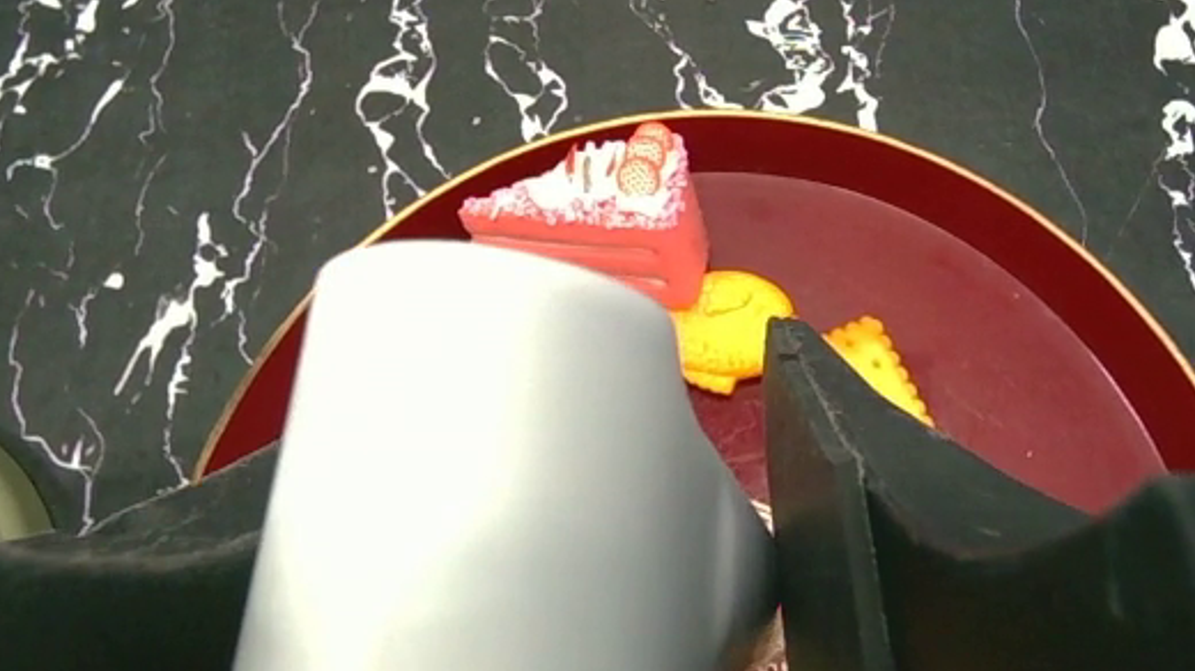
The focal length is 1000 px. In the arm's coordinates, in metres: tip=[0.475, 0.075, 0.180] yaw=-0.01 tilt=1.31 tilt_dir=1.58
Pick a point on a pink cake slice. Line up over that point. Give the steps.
Pink cake slice: at (603, 212)
Where the gripper would land: (684, 512)
Error right in the image ≈ -0.021 m
Error up in the image ≈ 0.076 m
Image right, in the arm's axes = (cos(yaw), sin(yaw)) = (cos(-0.01), sin(-0.01)) = (1.000, -0.010)
Image up, in the arm's axes = (-sin(yaw), cos(yaw)) = (0.010, 1.000)
Move = error right × image right + error up × image up = -0.021 × (1.000, -0.010) + 0.076 × (0.010, 1.000) = (-0.020, 0.076) m
Goal = tip + move = (0.475, 0.075) + (-0.020, 0.076) = (0.455, 0.151) m
Length of the move = √((-0.020)² + 0.076²) = 0.079 m
Lined up before moving (within 0.02 m)? 0.079 ≥ 0.02, so no
